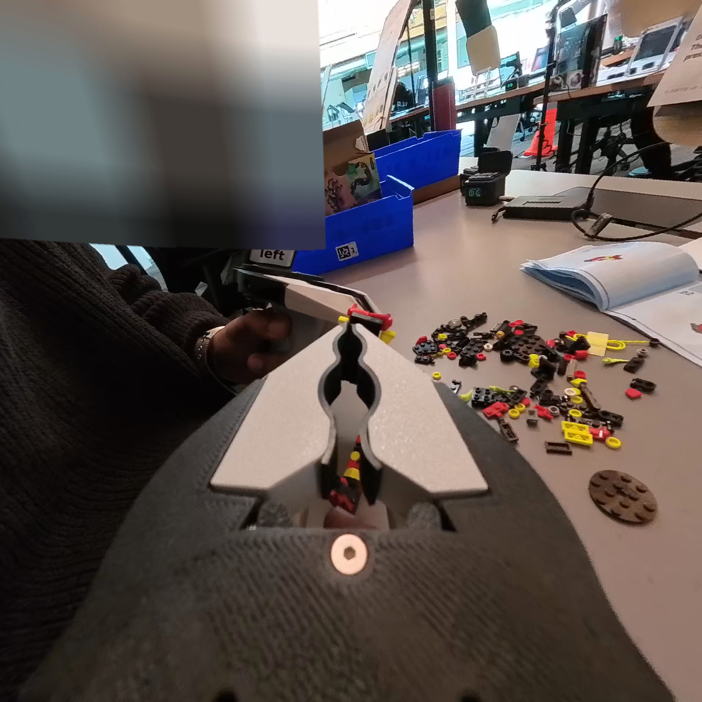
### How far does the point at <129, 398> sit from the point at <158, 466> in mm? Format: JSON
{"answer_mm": 62}

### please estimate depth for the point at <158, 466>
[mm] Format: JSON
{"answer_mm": 217}

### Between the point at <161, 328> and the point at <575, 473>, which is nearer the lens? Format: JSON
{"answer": "point at <575, 473>"}

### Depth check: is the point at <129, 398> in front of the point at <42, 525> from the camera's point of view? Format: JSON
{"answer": false}

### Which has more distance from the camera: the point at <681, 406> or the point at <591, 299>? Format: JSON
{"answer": "point at <591, 299>"}

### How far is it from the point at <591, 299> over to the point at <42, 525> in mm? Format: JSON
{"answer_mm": 472}

